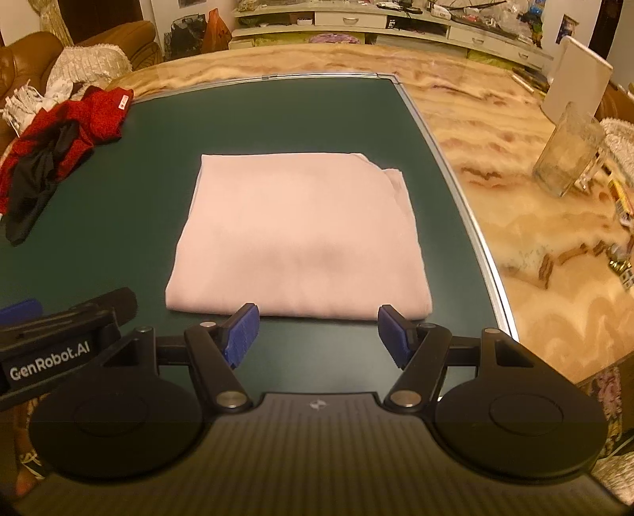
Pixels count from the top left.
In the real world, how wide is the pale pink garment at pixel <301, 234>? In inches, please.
Approximately 9 in.
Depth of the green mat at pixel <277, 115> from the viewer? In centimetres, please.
Estimated at 45 cm.
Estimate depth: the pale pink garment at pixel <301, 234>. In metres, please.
I'd say 0.27 m.
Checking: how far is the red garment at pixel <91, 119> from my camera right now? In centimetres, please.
44 cm or so.
